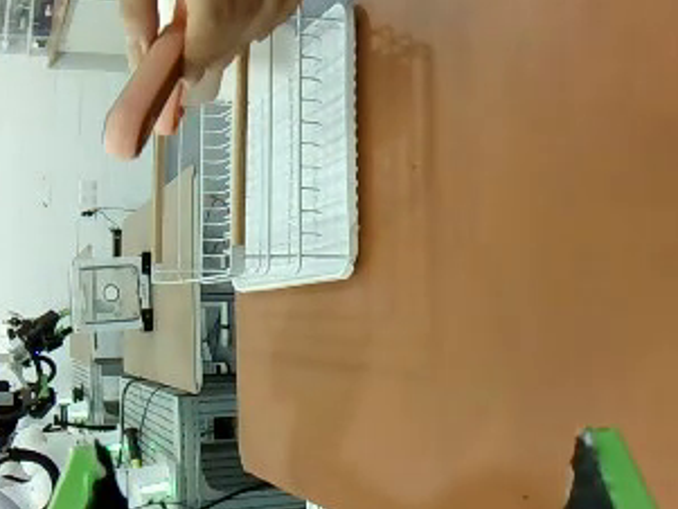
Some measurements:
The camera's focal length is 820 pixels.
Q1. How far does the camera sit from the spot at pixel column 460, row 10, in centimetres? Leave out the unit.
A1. 70.7

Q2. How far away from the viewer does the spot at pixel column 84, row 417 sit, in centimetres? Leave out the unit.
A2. 396.6

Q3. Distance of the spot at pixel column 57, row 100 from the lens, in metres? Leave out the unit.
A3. 5.420

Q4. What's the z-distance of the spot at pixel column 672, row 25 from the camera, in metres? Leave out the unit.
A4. 0.476

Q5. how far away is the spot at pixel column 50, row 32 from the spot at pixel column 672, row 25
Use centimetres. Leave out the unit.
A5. 515.5

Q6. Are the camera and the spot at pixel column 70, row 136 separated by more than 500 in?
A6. no

